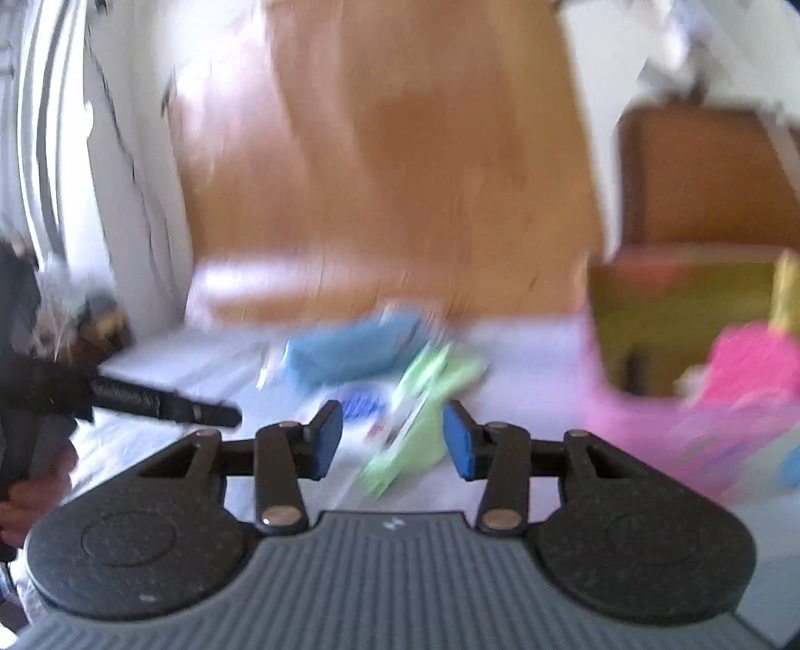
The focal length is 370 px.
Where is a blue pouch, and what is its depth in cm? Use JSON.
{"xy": [365, 348], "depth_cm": 34.5}
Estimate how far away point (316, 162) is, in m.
0.473
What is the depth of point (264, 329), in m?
0.608
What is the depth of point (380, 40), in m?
0.367
